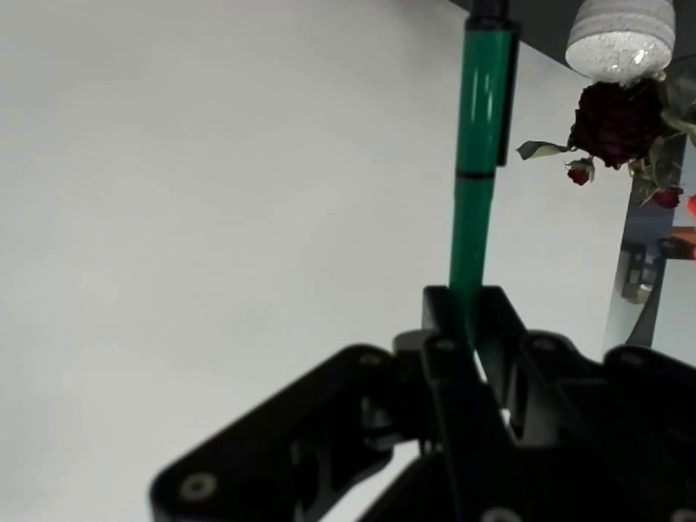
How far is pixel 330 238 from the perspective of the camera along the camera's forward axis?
557 millimetres

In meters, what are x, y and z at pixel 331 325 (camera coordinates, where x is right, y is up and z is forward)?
(-0.017, -0.070, 0.572)

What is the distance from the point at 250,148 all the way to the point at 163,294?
0.517 ft

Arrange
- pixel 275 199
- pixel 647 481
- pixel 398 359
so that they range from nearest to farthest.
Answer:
pixel 647 481 → pixel 398 359 → pixel 275 199

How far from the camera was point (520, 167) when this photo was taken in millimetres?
653

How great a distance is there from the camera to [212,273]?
508mm

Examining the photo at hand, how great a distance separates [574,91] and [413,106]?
24.0cm

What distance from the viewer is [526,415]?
125mm

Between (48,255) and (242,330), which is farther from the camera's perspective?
(242,330)

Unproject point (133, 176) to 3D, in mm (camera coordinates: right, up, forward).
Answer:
(-186, 73, 468)

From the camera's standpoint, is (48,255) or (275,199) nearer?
(48,255)

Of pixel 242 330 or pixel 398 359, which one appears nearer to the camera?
pixel 398 359

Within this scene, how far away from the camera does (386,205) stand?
580 millimetres

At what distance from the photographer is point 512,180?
25.60 inches

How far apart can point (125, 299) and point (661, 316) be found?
3465mm

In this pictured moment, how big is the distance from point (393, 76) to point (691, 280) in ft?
10.170

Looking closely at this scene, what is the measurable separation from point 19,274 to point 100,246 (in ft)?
0.210

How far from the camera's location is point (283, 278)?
54.0cm

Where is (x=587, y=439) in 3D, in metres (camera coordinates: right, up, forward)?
(0.040, -0.030, 0.087)

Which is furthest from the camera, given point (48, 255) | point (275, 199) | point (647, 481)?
point (275, 199)

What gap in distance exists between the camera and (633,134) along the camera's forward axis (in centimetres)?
38.5

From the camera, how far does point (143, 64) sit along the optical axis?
1.517 ft

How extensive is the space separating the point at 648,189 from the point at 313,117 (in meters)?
0.308
